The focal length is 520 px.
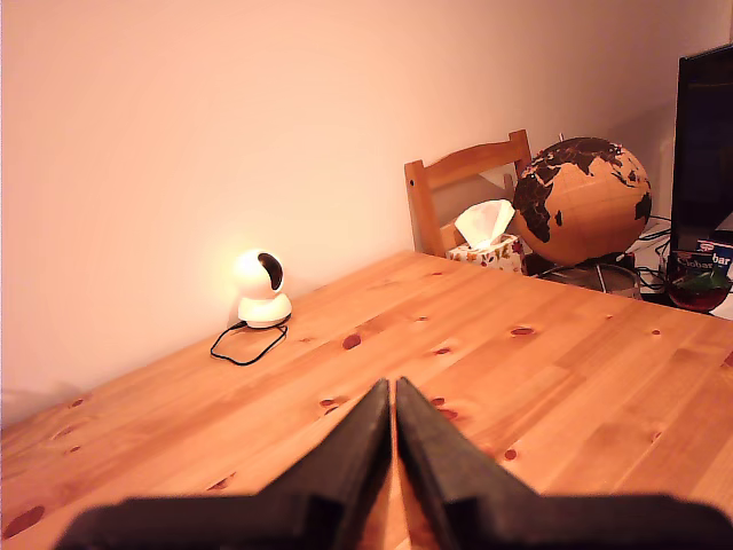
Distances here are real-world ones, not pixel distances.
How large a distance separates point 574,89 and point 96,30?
1087 mm

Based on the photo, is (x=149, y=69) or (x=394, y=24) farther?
(x=394, y=24)

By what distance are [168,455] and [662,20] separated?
1662 mm

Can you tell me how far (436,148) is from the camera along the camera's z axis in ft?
3.536

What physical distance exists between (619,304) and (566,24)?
2.622 ft

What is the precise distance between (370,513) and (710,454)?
474 mm

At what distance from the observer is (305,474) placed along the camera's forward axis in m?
0.085

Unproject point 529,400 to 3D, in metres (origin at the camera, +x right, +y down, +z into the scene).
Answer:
(0.164, 0.126, 0.566)

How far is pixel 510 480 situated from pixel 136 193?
0.763 meters

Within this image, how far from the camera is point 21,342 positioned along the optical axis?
0.685 metres

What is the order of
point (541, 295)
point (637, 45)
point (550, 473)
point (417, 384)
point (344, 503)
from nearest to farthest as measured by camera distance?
point (344, 503) < point (550, 473) < point (417, 384) < point (541, 295) < point (637, 45)

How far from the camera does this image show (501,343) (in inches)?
27.06

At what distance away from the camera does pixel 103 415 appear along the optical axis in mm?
670

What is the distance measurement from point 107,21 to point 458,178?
69.4cm

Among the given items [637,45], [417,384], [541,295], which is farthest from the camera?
[637,45]

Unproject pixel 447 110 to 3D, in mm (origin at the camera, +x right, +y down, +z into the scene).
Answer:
(139, -359, 1065)

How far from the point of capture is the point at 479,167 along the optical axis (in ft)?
3.737

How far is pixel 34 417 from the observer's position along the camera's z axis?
27.20 inches

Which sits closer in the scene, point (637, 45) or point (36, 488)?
point (36, 488)

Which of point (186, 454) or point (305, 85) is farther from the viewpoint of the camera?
point (305, 85)

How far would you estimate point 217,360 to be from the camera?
763 mm

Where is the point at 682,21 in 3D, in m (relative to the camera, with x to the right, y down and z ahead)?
(0.897, -0.785, 1.538)

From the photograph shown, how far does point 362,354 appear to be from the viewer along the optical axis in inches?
28.07
